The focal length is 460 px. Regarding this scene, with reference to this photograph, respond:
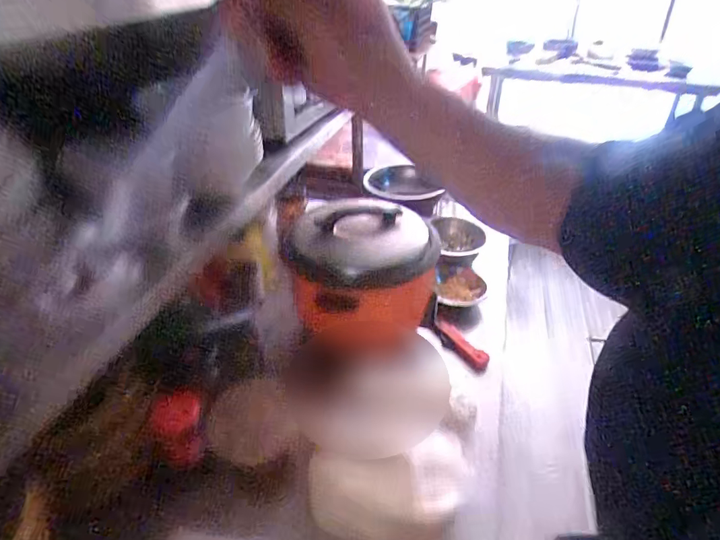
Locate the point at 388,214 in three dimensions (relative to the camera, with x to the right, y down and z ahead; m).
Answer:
(0.055, -0.106, 0.873)

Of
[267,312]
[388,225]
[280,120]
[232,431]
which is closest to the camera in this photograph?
[232,431]

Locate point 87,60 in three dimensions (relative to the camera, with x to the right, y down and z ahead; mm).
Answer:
(-348, -268, 590)

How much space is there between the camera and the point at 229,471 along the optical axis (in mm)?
660

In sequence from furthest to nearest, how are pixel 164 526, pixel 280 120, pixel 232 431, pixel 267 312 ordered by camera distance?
pixel 267 312 > pixel 280 120 > pixel 232 431 > pixel 164 526

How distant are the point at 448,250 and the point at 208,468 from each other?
0.709m

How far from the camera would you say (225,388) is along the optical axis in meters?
0.748

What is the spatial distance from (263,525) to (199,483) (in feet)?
0.355

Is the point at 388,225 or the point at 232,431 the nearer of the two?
the point at 232,431

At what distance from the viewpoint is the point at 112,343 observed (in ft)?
2.193

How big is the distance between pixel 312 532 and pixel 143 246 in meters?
0.500

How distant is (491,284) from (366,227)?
1.237 ft

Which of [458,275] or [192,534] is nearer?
[192,534]

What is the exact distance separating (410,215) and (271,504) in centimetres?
54.8

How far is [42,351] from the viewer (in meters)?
0.626

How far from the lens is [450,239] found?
1.145m

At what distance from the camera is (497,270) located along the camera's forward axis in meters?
1.079

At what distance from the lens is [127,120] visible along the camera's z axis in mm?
663

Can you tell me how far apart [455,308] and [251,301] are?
44.8 cm

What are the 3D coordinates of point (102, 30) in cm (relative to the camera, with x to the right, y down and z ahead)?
(-32.0, -29.8, 57.3)

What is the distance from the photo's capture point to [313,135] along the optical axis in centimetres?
111.5

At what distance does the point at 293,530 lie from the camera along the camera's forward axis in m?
0.657

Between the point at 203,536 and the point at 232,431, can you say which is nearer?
the point at 203,536
